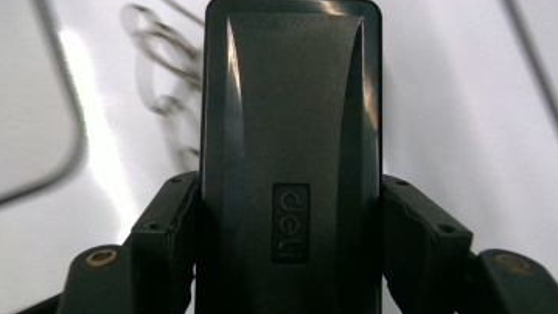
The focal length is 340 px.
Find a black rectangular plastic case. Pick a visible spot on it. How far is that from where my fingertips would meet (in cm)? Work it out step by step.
Where the fingertips would meet: pixel (276, 190), depth: about 11.2 cm
Black rectangular plastic case: pixel (288, 296), depth: about 7.7 cm
Forward = object depth - fingertip depth = 7.7 - 11.2 = -3.5 cm
Right of the fingertips: about 0.0 cm
Down from the fingertips: about 2.2 cm
Total distance = sqrt(forward^2 + right^2 + down^2) = sqrt((-3.5)^2 + 0.0^2 + 2.2^2) = 4.1 cm
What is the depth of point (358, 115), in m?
0.080
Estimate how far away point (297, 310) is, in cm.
7.7
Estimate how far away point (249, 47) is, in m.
0.082
